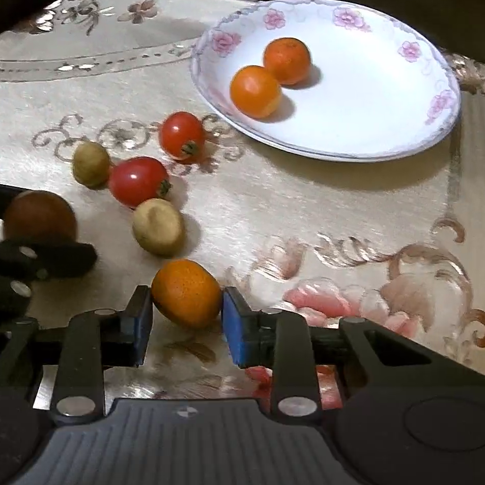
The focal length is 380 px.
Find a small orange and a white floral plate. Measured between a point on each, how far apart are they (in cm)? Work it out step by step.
Small orange: pixel (254, 89), depth ~ 21.4 cm
White floral plate: pixel (378, 96), depth ~ 23.0 cm
Gap in the image plane ~ 9.2 cm
Depth gap = 23.0 - 21.4 = 1.6 cm
Total distance = sqrt(gap in the image plane**2 + depth gap**2) = sqrt(9.2**2 + 1.6**2) = 9.3 cm
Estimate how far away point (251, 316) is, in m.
0.103
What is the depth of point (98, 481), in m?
0.040
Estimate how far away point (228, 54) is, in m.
0.260
